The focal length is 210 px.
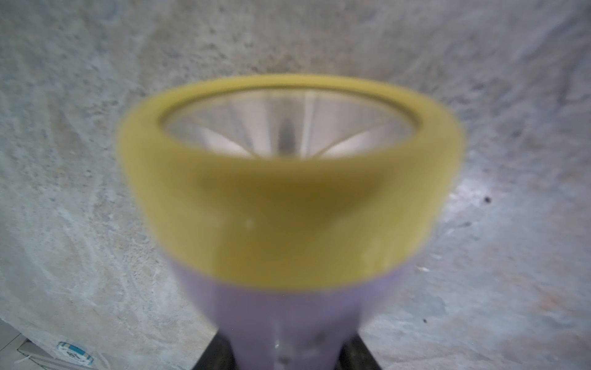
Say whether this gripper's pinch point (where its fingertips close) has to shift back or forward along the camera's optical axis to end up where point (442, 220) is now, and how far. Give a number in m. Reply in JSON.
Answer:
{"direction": "back", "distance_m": 0.031}

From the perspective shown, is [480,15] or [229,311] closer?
[480,15]

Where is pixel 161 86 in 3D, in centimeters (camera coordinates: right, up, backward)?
(-3.7, 3.0, -6.1)

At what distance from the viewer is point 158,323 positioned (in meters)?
0.15

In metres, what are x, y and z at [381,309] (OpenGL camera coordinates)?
(0.041, -0.046, -0.089)

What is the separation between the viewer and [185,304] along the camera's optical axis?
0.409 feet

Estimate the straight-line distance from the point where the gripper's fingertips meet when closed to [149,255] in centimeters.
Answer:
7.4

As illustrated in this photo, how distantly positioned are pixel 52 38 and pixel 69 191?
6.1cm

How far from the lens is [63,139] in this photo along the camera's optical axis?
7.8cm

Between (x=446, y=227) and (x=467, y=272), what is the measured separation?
0.069 ft

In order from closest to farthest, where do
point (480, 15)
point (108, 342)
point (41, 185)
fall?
point (480, 15), point (41, 185), point (108, 342)

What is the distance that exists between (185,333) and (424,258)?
6.21 inches

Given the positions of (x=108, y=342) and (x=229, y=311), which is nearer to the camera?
(x=229, y=311)

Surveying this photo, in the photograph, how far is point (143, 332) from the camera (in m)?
0.16

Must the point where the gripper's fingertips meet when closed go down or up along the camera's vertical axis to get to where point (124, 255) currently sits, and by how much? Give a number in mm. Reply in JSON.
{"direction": "up", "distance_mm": 20}

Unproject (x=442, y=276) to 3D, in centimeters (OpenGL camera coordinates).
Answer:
(5.6, -2.8, -7.5)

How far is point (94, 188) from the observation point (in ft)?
0.29

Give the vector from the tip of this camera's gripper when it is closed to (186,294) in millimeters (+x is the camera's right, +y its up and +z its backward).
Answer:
(-57, -2, -21)

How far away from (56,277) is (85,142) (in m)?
0.13

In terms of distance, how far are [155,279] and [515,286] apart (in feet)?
0.52

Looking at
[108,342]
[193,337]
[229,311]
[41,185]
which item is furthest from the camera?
[108,342]

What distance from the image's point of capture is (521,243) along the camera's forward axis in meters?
0.06

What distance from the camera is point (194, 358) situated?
170mm

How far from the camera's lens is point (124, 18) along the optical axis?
0.05m

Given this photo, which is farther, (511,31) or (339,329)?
(339,329)

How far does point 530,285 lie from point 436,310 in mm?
30

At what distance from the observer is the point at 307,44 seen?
0.05 metres
